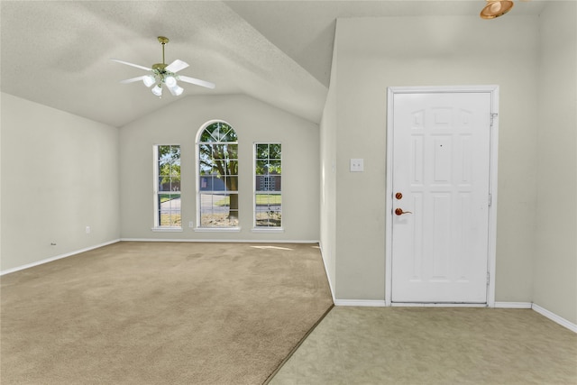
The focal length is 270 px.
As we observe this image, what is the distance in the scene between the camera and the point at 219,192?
5898 mm

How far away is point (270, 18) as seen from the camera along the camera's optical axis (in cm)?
259

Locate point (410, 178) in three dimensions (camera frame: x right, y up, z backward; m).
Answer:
(1.16, 0.14, -2.55)

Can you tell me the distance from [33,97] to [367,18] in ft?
15.6

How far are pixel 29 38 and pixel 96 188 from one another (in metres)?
2.94

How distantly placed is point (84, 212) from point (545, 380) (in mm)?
6357

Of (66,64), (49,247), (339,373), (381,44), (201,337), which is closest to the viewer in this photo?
(339,373)

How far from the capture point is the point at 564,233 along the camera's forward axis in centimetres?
224

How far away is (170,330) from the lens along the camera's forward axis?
7.13 ft

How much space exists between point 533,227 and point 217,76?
4.69 m

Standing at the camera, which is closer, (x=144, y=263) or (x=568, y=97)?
(x=568, y=97)

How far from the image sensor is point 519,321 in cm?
228

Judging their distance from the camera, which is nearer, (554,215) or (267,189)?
(554,215)

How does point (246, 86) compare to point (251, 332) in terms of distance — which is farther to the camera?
point (246, 86)

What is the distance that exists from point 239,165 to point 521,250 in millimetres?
4705

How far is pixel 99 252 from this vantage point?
4.85m

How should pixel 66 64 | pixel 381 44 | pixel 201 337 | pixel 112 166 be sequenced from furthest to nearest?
pixel 112 166
pixel 66 64
pixel 381 44
pixel 201 337

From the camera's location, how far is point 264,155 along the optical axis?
582 centimetres

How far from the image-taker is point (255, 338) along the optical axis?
2.04 m

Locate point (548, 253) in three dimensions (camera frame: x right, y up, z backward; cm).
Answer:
(230, -54, -238)

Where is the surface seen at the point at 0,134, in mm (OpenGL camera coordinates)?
(-3914, 784, -3660)

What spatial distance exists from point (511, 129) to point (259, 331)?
2879 millimetres

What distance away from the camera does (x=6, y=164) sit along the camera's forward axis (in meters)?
3.74
